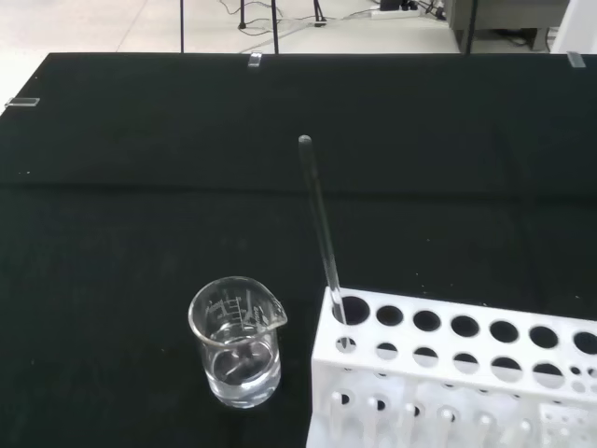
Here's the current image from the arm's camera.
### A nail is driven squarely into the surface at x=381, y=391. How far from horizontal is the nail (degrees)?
74°

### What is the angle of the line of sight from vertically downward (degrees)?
45°

